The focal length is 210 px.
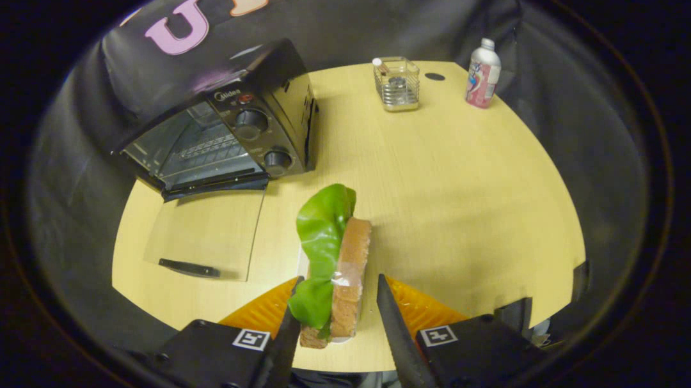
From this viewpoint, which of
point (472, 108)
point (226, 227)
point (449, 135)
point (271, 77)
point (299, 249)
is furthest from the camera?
point (472, 108)

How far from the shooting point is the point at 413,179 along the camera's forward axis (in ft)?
0.970

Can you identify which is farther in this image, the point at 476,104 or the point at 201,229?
the point at 476,104

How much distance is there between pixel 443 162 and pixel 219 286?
0.406 meters

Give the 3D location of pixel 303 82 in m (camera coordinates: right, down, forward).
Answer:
(-0.078, -0.242, 0.338)

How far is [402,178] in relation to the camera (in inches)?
11.78

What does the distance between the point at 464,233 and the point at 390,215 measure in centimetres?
10.3

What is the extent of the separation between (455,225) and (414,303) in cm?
17.9

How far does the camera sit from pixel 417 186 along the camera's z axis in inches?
11.29

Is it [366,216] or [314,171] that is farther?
[314,171]

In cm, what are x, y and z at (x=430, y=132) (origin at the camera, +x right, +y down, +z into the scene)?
(15.6, -13.0, 34.9)

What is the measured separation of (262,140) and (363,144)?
0.177m

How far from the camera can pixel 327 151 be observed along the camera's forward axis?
357 millimetres

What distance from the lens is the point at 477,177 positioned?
0.912 ft

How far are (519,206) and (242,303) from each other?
431mm

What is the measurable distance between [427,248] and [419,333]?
18.1 cm

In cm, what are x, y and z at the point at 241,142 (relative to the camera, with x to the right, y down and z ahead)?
(-13.1, -7.5, 23.6)

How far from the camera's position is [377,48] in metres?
0.493

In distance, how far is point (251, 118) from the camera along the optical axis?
0.648 feet

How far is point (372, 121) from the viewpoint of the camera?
1.272 feet

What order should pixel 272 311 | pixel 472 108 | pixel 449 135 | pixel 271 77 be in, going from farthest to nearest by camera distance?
pixel 472 108
pixel 449 135
pixel 271 77
pixel 272 311

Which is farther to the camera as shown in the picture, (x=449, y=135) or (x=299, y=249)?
(x=449, y=135)

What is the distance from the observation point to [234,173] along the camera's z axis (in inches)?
12.43
